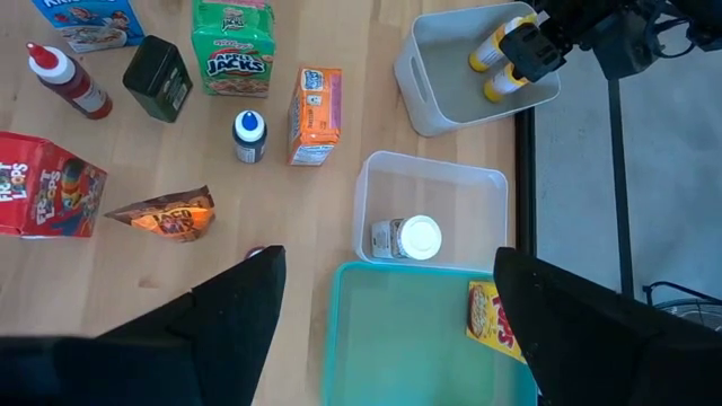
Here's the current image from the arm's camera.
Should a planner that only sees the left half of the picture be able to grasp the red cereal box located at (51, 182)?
yes
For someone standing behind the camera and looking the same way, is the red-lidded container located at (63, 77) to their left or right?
left
